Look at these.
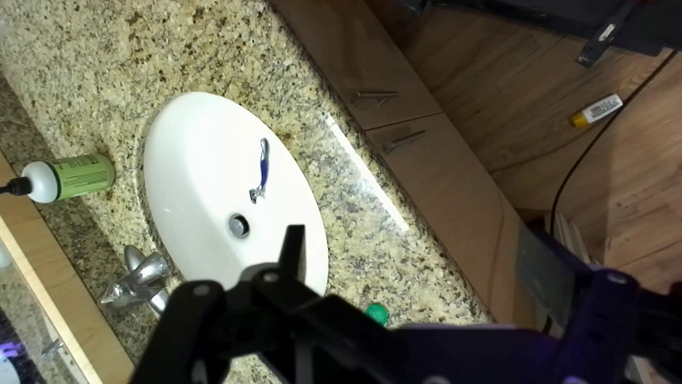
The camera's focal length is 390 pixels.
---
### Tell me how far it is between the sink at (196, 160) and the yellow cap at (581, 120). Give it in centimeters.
107.3

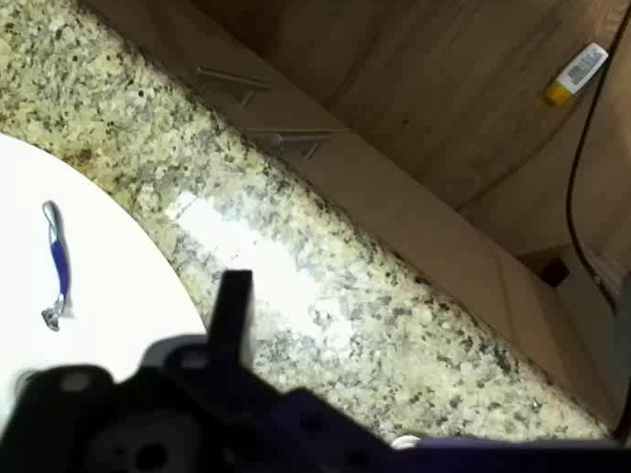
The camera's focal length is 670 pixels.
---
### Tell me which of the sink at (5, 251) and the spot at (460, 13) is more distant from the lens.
spot at (460, 13)

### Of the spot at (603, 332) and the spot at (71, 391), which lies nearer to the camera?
spot at (71, 391)

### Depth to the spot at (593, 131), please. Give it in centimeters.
125.6

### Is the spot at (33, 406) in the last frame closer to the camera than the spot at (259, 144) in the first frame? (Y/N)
Y

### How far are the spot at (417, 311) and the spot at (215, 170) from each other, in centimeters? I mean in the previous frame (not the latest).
42.4

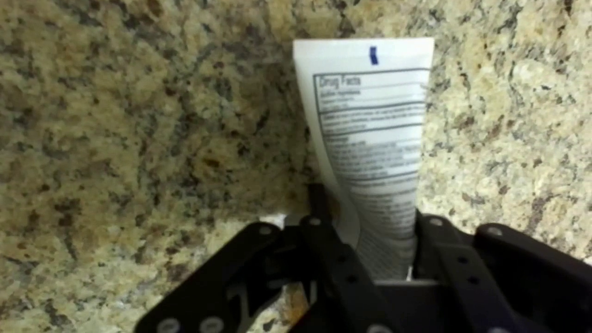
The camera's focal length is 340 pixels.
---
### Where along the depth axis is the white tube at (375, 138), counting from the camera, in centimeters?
12.6

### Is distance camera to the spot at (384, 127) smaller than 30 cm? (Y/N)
Y

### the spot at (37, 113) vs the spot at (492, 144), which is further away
spot at (492, 144)

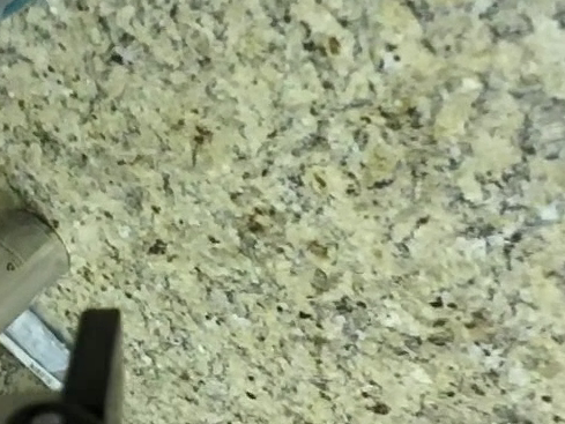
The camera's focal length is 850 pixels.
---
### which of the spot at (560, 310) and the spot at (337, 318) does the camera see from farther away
spot at (337, 318)

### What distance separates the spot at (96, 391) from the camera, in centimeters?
12.3

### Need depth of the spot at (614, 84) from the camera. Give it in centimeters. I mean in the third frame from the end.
123.3

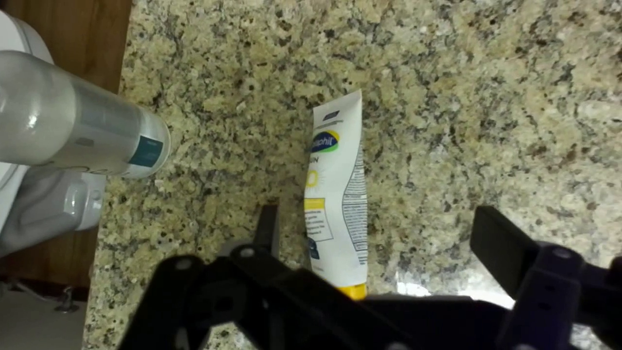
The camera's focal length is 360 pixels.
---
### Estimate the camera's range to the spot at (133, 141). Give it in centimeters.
23.4

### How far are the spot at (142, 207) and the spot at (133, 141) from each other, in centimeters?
8.5

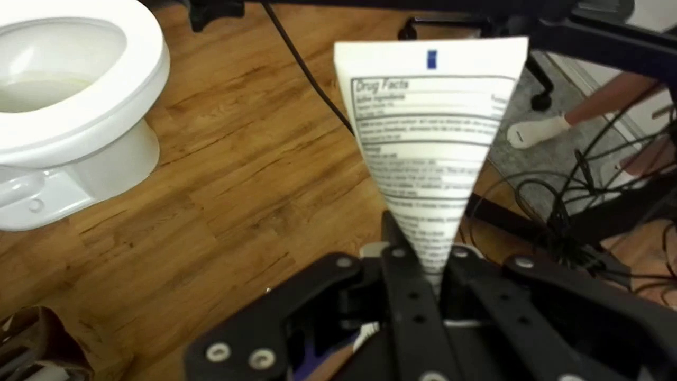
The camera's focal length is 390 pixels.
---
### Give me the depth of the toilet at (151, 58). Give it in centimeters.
81.2

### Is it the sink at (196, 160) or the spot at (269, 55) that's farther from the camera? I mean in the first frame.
sink at (196, 160)

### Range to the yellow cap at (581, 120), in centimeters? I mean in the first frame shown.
114.7

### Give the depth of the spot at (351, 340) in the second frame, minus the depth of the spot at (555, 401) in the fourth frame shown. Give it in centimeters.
6.2

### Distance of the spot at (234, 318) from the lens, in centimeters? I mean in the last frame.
9.6

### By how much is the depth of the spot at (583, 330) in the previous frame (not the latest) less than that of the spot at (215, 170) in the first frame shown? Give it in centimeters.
44.7

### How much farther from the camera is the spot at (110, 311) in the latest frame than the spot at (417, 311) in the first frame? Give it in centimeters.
51.3

